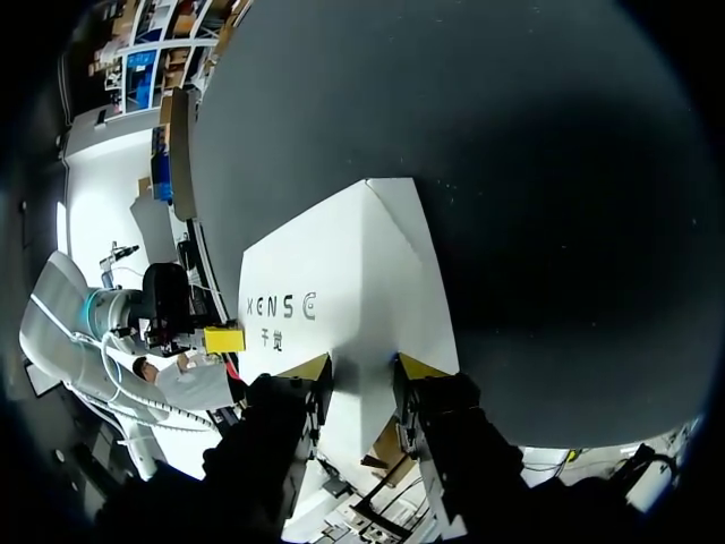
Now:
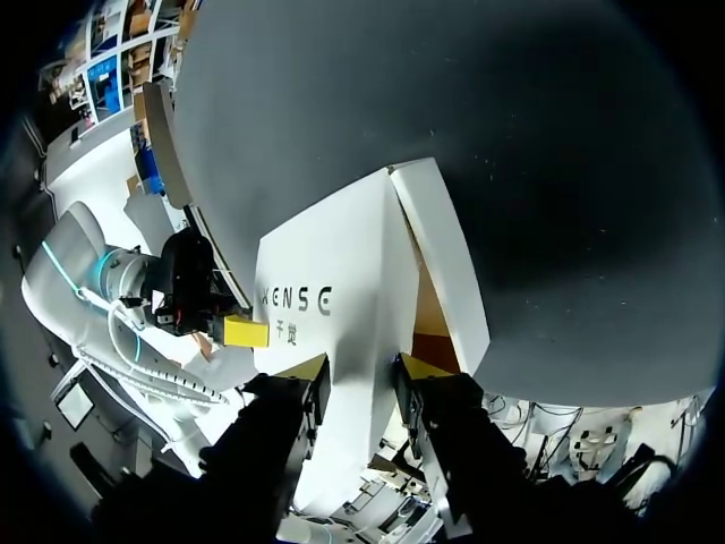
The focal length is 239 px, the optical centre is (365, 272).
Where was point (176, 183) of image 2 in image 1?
[184, 194]
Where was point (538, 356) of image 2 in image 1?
[501, 390]
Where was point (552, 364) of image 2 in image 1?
[517, 400]
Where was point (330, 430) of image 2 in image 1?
hidden
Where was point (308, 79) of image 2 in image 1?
[308, 110]
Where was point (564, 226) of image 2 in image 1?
[521, 244]
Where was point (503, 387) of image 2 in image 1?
hidden
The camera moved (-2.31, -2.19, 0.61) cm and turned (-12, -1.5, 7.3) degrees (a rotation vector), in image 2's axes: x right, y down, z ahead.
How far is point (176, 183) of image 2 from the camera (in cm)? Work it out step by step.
Same point in image 1: (184, 194)
Lens distortion: too large to triangulate
Estimated depth ≈ 119.2 cm
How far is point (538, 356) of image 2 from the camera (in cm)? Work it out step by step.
Same point in image 1: (501, 390)
Lens distortion: too large to triangulate
Estimated depth ≈ 13.4 cm
